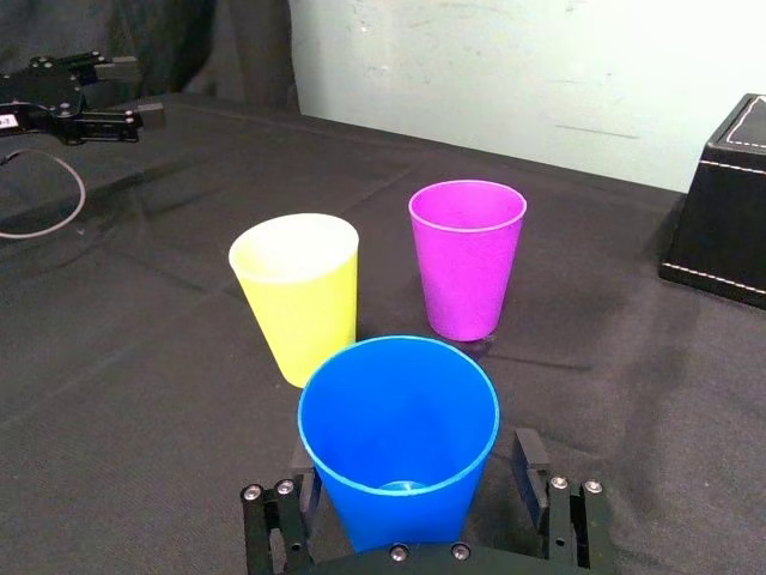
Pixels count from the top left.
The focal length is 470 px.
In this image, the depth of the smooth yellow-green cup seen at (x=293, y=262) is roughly 26.4 centimetres.
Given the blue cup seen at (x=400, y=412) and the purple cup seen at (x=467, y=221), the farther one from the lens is the purple cup.
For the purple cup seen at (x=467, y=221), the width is 5.1 centimetres.
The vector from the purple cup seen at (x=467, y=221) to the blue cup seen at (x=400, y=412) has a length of 14.4 centimetres.
